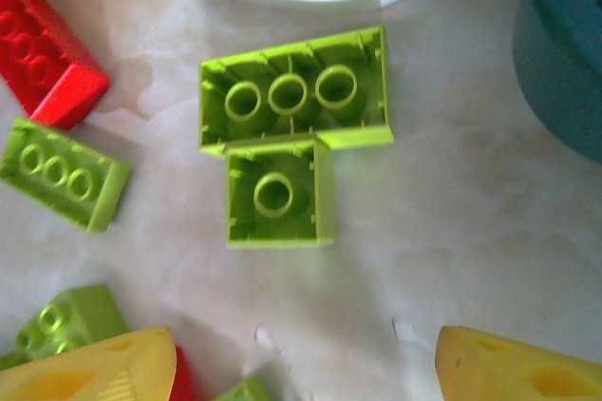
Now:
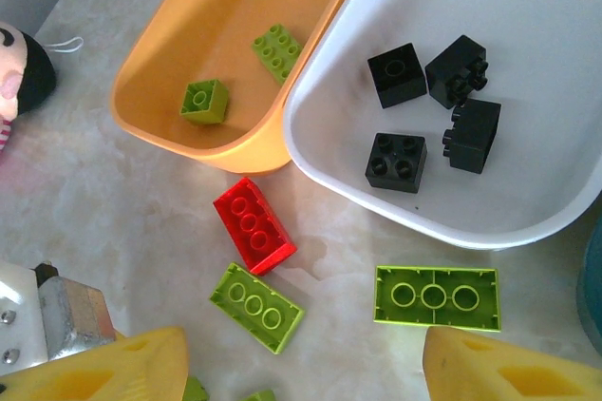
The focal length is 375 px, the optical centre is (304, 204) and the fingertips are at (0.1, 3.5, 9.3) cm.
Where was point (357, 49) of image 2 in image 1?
out of view
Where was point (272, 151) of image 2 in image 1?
out of view
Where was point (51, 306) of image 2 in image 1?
out of view
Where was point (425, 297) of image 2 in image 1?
[277, 98]
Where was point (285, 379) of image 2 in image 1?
[120, 266]
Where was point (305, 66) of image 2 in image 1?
out of view
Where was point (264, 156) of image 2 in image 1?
out of view
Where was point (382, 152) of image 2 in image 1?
out of view
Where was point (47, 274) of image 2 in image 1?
out of view
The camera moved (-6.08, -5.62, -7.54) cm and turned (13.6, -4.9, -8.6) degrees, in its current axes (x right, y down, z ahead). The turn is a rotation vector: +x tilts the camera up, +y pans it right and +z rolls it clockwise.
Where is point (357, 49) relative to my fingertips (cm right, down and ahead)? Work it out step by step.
Match in image 1: out of view, so can't triangulate
Depth by eye ≈ 25.6 cm
Right of the camera = (x − centre x) × depth / focal length = (357 − 304) × 25.6 / 375 = 3.6 cm
Down from the camera = (y − centre y) × depth / focal length = (49 − 204) × 25.6 / 375 = -10.6 cm
From the fingertips = (right, down, depth) − fingertips = (3.6, -10.6, 25.6) − (0.1, 3.5, 9.3) = (3.5, -14.1, 16.3) cm
If I closed now, would that point be between the fingertips? no
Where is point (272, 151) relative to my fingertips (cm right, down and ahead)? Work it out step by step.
Match in image 1: out of view, so can't triangulate
Depth by eye ≈ 25.1 cm
Right of the camera = (x − centre x) × depth / focal length = (272 − 304) × 25.1 / 375 = -2.1 cm
Down from the camera = (y − centre y) × depth / focal length = (151 − 204) × 25.1 / 375 = -3.5 cm
From the fingertips = (right, down, depth) − fingertips = (-2.1, -3.5, 25.1) − (0.1, 3.5, 9.3) = (-2.2, -7.0, 15.8) cm
If I closed now, would that point be between the fingertips? no
